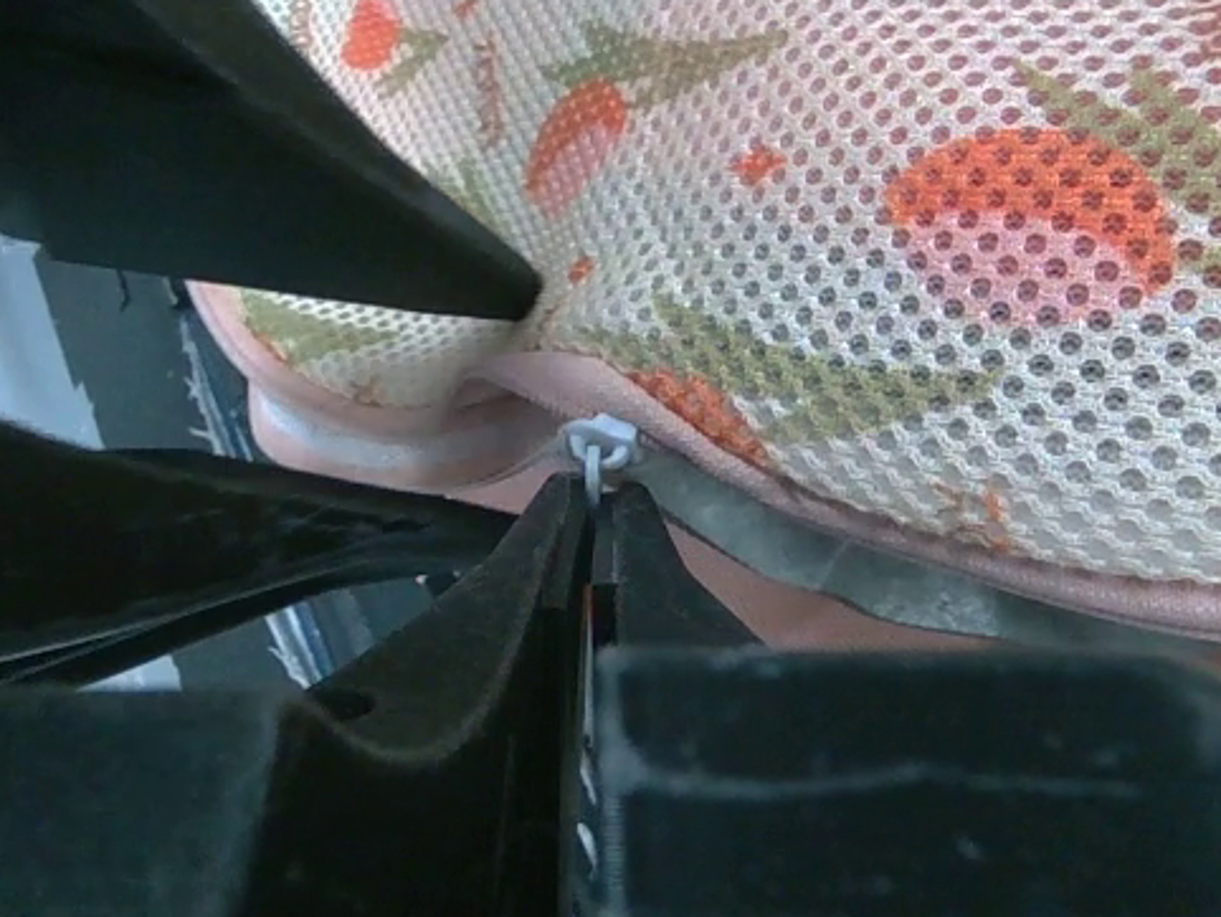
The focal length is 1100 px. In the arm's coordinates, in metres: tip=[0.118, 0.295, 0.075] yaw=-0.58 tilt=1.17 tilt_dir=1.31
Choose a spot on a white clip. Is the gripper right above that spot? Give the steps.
White clip: pixel (596, 436)
Going straight down, the gripper lands at: (600, 505)
Error right in the image: about 0.004 m
Error up in the image: about 0.009 m
Image right, in the arm's axes = (cos(yaw), sin(yaw)) = (cos(-0.58), sin(-0.58)) = (0.836, -0.548)
Image up, in the arm's axes = (-sin(yaw), cos(yaw)) = (0.548, 0.836)
Move = error right * image right + error up * image up = 0.004 * (0.836, -0.548) + 0.009 * (0.548, 0.836) = (0.008, 0.005) m
Target = tip + move = (0.118, 0.295) + (0.008, 0.005) = (0.126, 0.300) m
Length of the move = sqrt(0.008^2 + 0.005^2) = 0.009 m
Lined up (within 0.02 m)? 0.009 < 0.02, so yes
